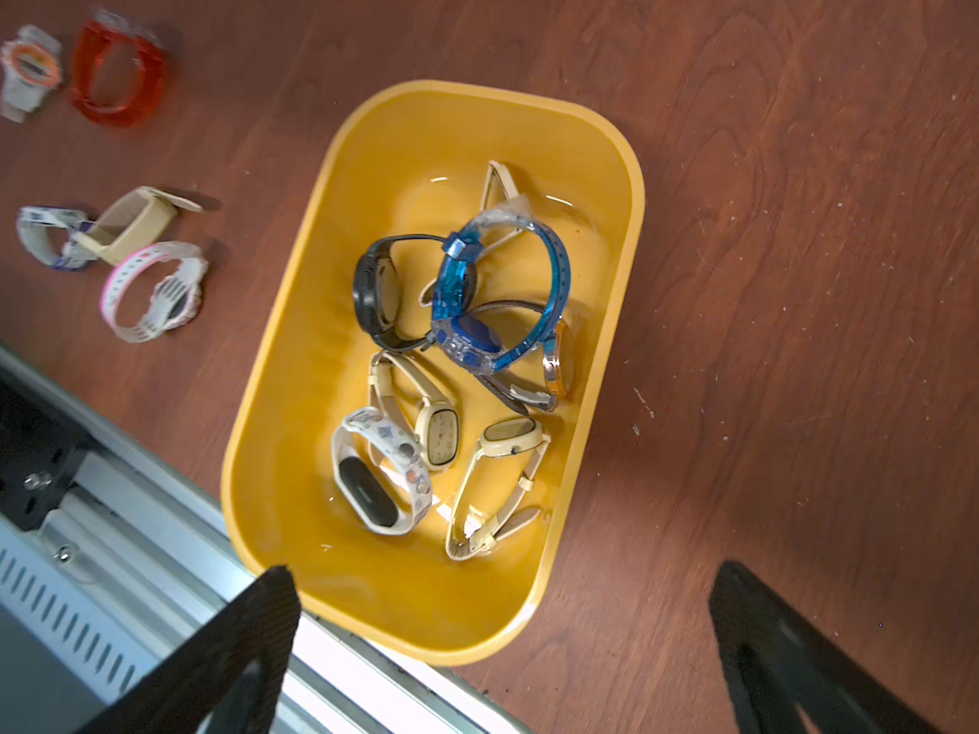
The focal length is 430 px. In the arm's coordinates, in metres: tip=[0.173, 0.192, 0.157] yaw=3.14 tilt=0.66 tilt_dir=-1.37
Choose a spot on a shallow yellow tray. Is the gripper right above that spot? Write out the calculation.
Shallow yellow tray: at (446, 125)
Spot straight below the gripper: (550, 496)
Offset right in the image ≈ -0.053 m
Offset up in the image ≈ 0.187 m
Image right, in the arm's axes = (cos(yaw), sin(yaw)) = (cos(3.14), sin(3.14)) = (-1.000, 0.002)
Image up, in the arm's axes = (-sin(yaw), cos(yaw)) = (-0.002, -1.000)
Move = offset right × image right + offset up × image up = -0.053 × (-1.000, 0.002) + 0.187 × (-0.002, -1.000) = (0.053, -0.187) m
New position = tip + move = (0.173, 0.192) + (0.053, -0.187) = (0.226, 0.005) m
Distance to move = √(0.053² + (-0.187)²) = 0.194 m
Lined up (within 0.02 m)? 0.194 ≥ 0.02, so no
